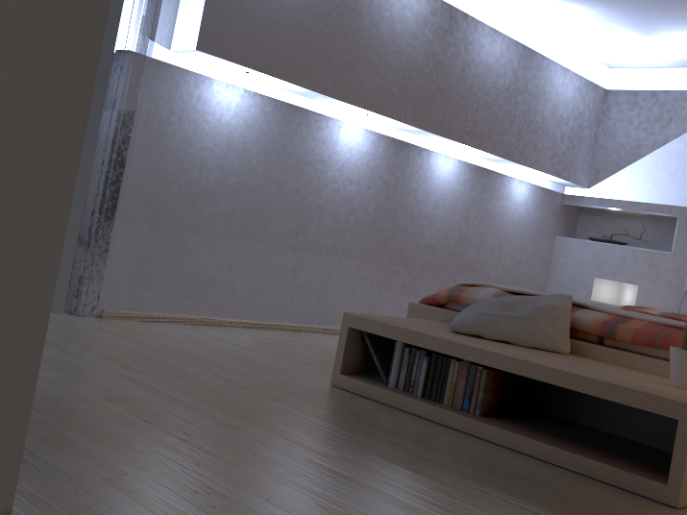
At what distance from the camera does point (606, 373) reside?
2.93 meters

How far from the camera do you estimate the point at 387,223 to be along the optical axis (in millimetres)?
5593

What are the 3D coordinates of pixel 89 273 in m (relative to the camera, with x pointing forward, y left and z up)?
(4.19, 1.22, -0.07)

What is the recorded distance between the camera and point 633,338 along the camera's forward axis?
11.0 feet

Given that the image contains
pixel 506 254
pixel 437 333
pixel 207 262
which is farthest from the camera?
pixel 506 254

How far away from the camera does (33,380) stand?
1582mm

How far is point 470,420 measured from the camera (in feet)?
9.87

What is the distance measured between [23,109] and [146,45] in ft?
9.36

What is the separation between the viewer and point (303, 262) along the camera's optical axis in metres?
5.13

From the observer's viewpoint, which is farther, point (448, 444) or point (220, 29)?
point (220, 29)

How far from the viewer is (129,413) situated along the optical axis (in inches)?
97.6

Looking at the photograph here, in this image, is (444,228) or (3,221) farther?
(444,228)

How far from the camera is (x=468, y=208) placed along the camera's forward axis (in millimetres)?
6161

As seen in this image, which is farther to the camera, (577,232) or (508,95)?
(577,232)

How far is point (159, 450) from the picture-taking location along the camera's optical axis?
216cm

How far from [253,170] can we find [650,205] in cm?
334

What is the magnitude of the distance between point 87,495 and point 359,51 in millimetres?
3607

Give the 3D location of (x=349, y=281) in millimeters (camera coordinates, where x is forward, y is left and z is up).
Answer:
(5424, -38, -149)

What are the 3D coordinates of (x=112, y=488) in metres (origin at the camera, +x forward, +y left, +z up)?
(1.82, 0.48, -0.48)

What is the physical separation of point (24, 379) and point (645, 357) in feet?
7.94

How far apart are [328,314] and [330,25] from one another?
1760mm

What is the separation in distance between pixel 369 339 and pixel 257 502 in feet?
5.44

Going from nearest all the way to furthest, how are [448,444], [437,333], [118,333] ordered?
[448,444] < [437,333] < [118,333]
